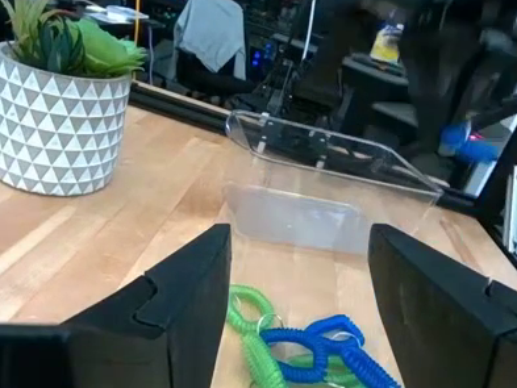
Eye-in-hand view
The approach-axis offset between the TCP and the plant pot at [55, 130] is 292 millimetres.
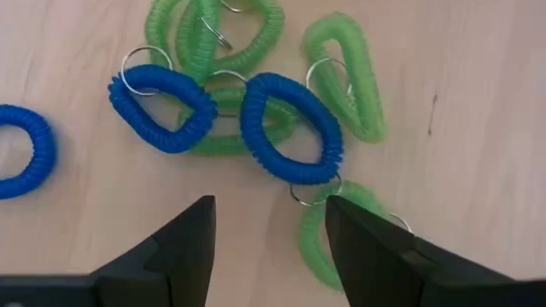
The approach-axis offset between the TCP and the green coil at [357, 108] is 51 millimetres.
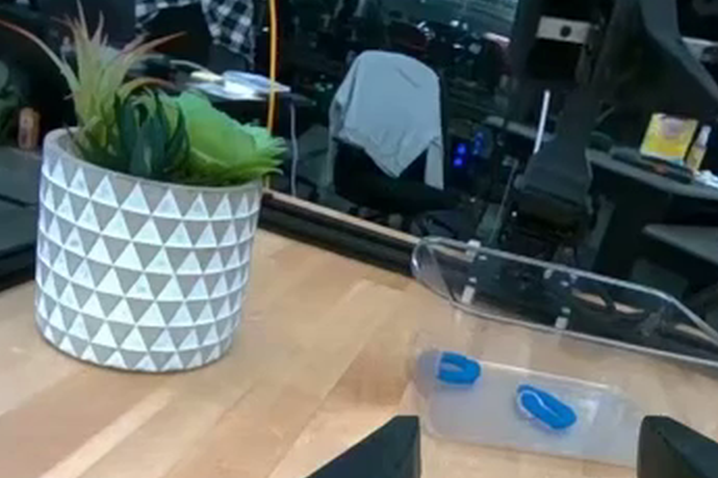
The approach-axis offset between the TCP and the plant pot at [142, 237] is 290 millimetres.
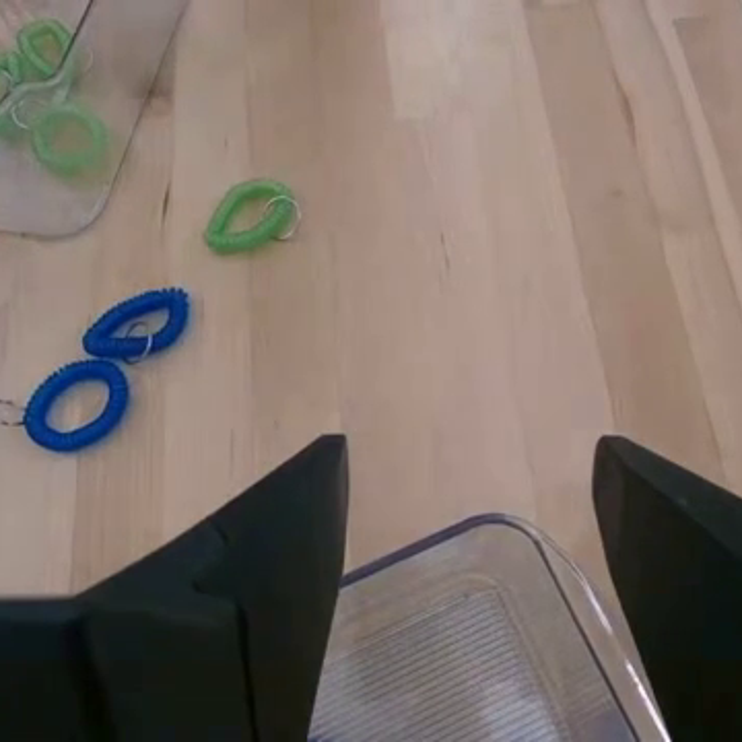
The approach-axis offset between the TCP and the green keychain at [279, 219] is 303 millimetres.
